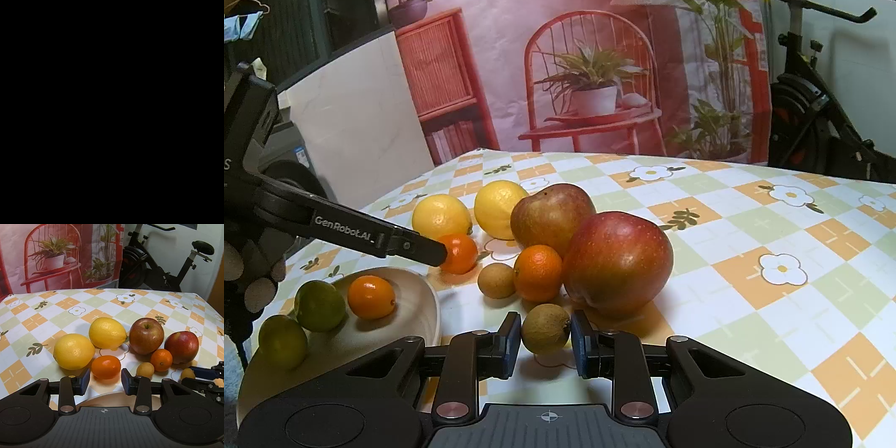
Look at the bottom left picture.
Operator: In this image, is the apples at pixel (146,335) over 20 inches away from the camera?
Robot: Nope.
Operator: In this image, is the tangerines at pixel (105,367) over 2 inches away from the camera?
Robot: Yep.
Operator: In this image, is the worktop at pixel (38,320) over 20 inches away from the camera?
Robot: Nope.
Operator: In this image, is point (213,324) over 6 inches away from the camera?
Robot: Yep.
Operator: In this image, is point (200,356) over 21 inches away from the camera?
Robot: Nope.
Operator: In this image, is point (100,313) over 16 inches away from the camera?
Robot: Nope.
